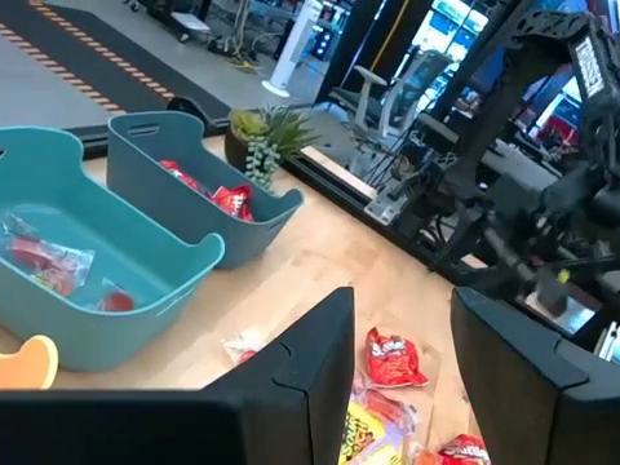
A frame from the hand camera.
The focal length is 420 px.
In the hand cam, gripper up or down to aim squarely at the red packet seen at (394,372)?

down

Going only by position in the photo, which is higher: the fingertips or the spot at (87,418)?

the fingertips

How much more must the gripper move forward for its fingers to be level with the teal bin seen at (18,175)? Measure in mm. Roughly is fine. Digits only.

257

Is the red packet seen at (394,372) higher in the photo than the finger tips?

no

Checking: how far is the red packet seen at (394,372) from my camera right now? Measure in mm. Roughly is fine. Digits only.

462

